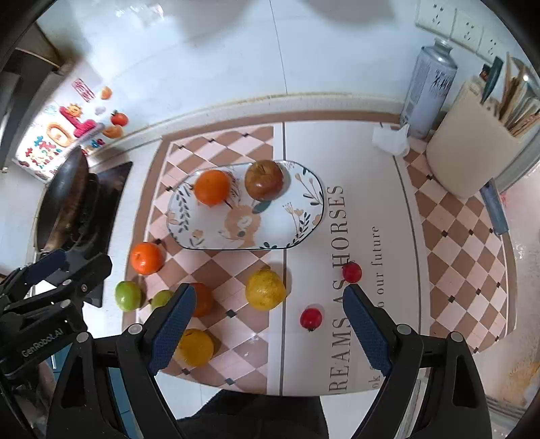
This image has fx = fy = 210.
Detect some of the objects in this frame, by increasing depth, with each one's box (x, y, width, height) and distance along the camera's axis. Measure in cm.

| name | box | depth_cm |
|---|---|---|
| yellow round fruit | [177, 329, 37, 38] | 25.0 |
| yellow round fruit | [245, 269, 41, 42] | 26.2 |
| small red fruit | [300, 308, 23, 24] | 26.7 |
| small red fruit | [342, 261, 20, 22] | 27.9 |
| orange fruit | [190, 283, 24, 34] | 28.3 |
| green fruit | [150, 290, 23, 21] | 29.1 |
| brown red apple | [245, 160, 39, 41] | 30.6 |
| green fruit | [115, 281, 27, 31] | 30.7 |
| orange fruit | [130, 242, 35, 33] | 32.4 |
| orange fruit | [194, 170, 37, 36] | 32.9 |
| crumpled white tissue | [372, 124, 38, 33] | 34.5 |
| white oval plate | [167, 160, 157, 90] | 35.0 |
| small red fruit | [110, 110, 19, 17] | 39.7 |

